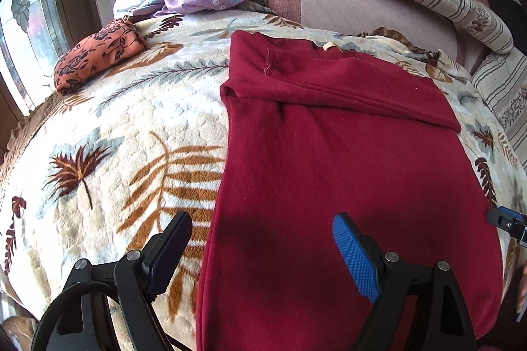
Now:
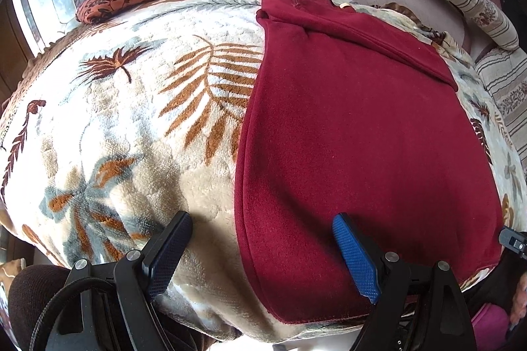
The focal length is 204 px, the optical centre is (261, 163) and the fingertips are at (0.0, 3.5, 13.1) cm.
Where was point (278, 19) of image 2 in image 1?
[245, 95]
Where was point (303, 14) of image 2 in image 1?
[274, 84]
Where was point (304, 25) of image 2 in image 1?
[277, 100]
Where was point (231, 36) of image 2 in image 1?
[191, 130]
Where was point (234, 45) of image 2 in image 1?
[192, 150]
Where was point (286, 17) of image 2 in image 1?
[254, 93]
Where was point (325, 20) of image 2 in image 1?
[302, 89]
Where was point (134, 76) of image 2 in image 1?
[94, 199]
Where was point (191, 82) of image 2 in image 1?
[145, 220]
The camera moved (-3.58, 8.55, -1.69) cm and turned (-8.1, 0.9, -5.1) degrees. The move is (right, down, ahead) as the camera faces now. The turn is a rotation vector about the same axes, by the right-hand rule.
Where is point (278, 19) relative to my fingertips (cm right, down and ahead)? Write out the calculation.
In image 1: (245, 95)
Lens distortion: too large to triangulate
Estimated depth: about 22.0 cm
Right of the camera: about 2.2 cm
Down from the camera: about -19.1 cm
From the fingertips = (right, down, depth) - fingertips = (2.2, -19.1, 22.0) - (0.0, 3.5, 13.1) = (2.2, -22.6, 8.9) cm
Between the fingers? no
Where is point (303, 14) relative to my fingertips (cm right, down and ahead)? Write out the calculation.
In image 1: (274, 84)
Lens distortion: too large to triangulate
Estimated depth: about 21.8 cm
Right of the camera: about 5.6 cm
Down from the camera: about -20.2 cm
From the fingertips = (right, down, depth) - fingertips = (5.6, -20.2, 21.8) - (0.0, 3.5, 13.1) = (5.6, -23.7, 8.7) cm
Between the fingers? no
